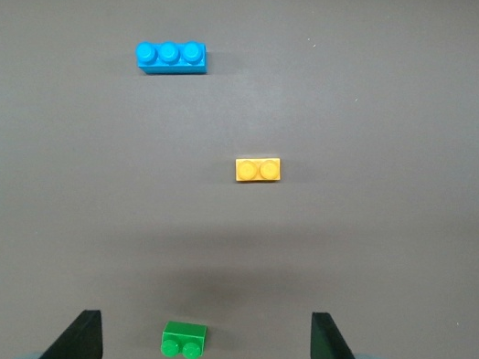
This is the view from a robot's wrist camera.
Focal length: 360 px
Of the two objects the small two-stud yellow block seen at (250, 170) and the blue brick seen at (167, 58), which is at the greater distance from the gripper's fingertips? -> blue brick
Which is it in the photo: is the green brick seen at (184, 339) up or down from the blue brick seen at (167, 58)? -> down
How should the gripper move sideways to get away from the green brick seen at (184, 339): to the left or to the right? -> right
